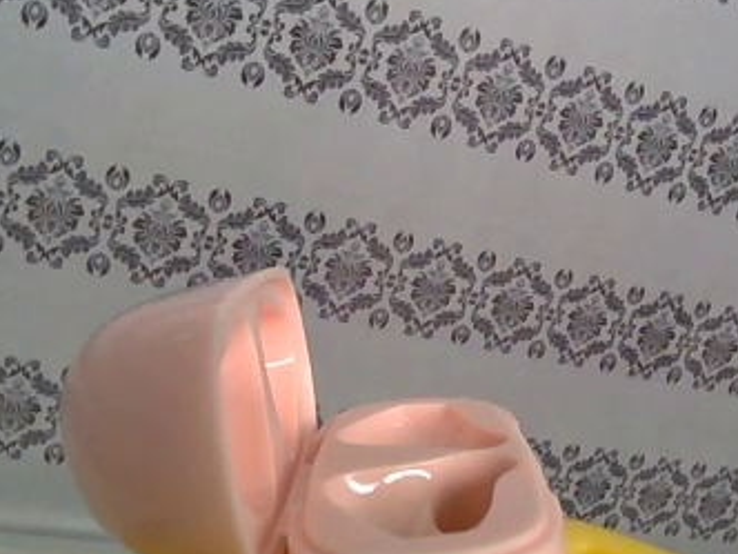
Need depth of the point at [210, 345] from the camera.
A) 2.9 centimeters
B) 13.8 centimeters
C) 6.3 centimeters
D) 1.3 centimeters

C

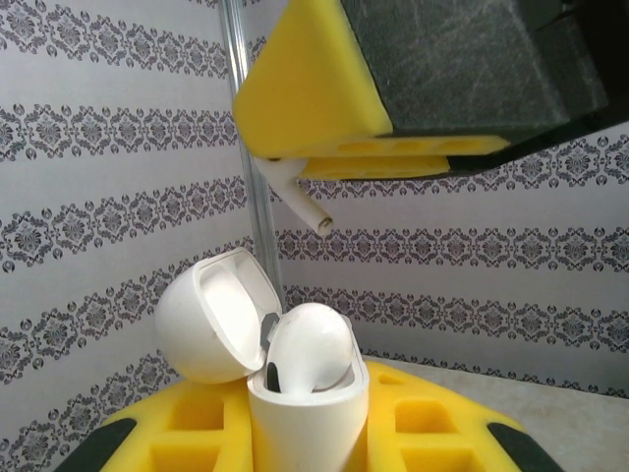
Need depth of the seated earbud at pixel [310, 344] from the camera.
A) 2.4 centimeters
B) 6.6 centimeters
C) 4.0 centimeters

B

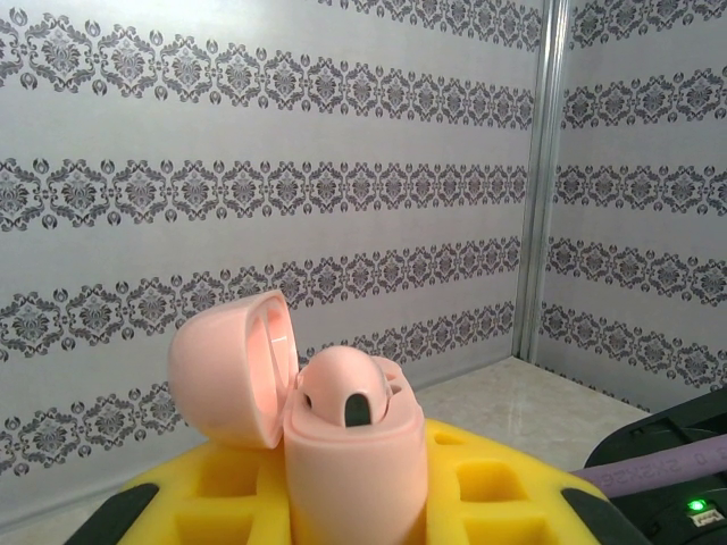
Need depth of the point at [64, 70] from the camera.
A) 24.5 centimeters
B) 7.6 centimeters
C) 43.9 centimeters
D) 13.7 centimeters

C

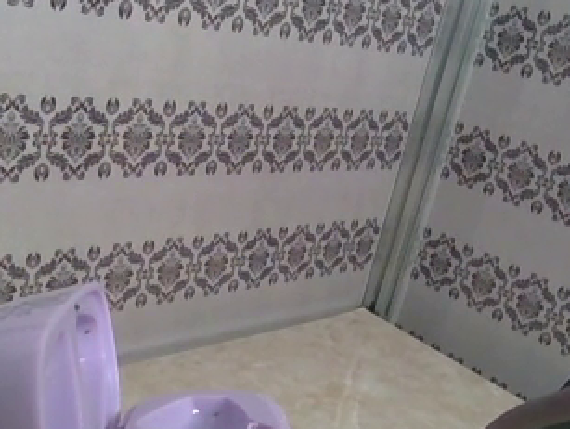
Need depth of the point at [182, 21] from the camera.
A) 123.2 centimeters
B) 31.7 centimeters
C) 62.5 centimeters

C

